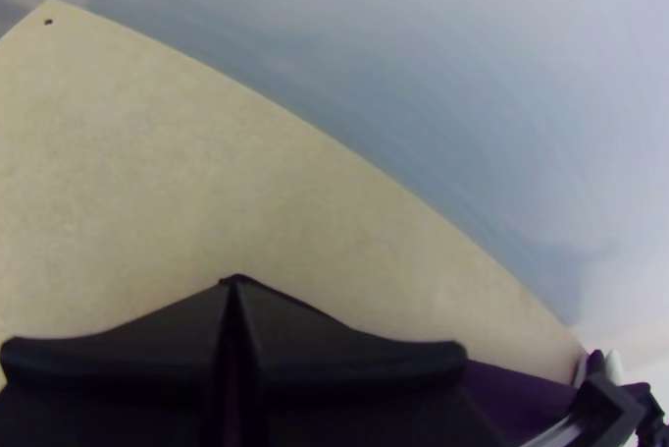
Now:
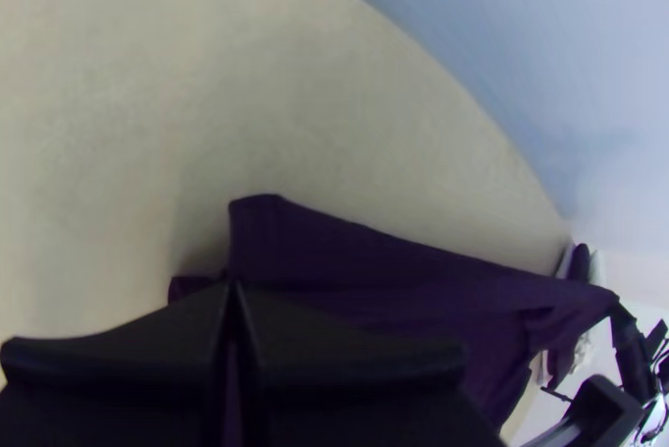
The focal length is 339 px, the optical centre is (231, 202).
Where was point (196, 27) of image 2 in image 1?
[183, 214]
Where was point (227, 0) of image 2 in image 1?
[220, 178]
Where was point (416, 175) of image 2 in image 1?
hidden
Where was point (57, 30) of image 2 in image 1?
[18, 200]
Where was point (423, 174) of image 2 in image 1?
hidden
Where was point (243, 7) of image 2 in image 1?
[239, 187]
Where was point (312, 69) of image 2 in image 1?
[319, 260]
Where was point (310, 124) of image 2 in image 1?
hidden
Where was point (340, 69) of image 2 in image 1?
[351, 255]
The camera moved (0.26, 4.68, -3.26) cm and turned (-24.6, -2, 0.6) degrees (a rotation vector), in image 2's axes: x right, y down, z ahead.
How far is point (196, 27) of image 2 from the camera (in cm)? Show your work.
In image 1: (183, 214)
Lens distortion: too large to triangulate
Depth by eye ≈ 21.1 cm
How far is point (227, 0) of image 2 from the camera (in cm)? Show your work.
In image 1: (220, 178)
Lens distortion: too large to triangulate
Depth by eye ≈ 21.6 cm
